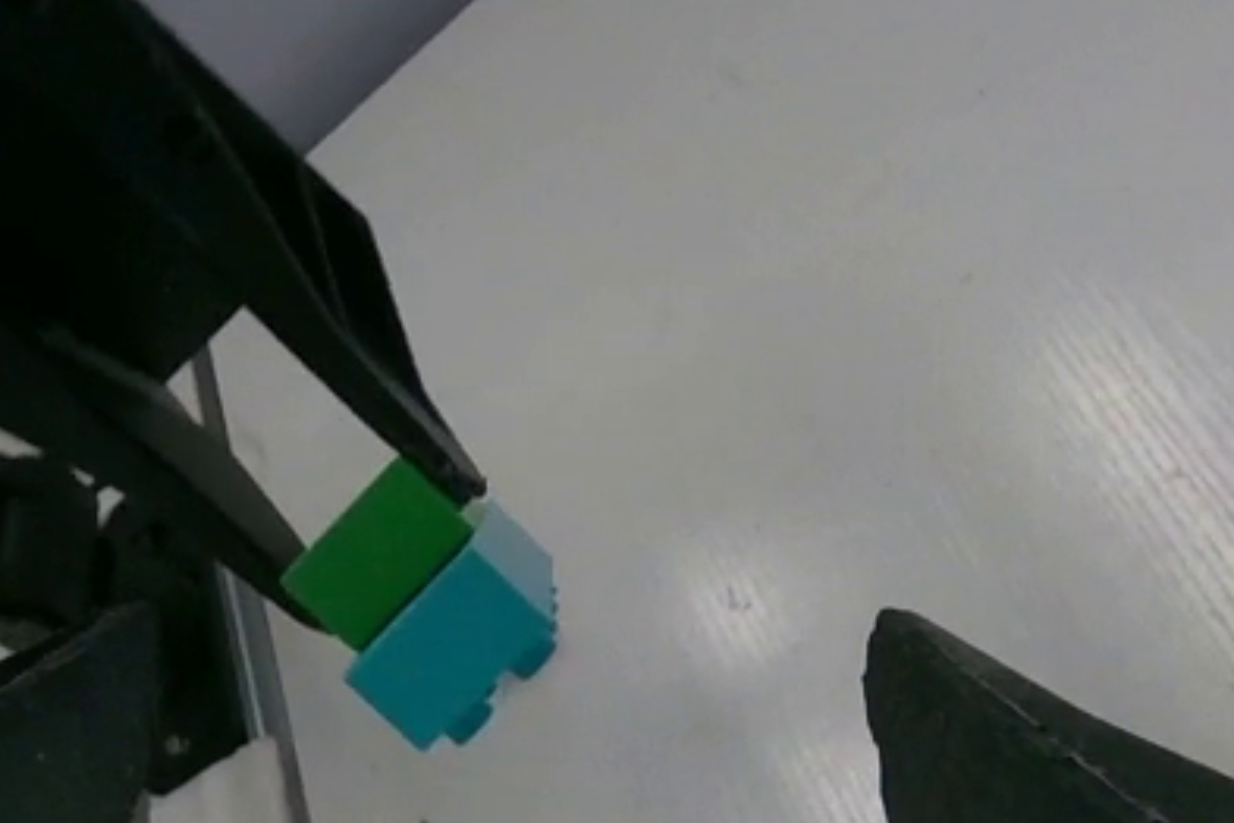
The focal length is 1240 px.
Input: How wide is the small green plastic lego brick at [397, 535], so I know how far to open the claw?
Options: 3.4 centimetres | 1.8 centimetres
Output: 1.8 centimetres
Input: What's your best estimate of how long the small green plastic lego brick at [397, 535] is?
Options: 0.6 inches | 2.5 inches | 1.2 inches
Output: 1.2 inches
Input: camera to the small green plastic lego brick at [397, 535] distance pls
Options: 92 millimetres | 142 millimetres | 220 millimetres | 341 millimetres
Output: 220 millimetres
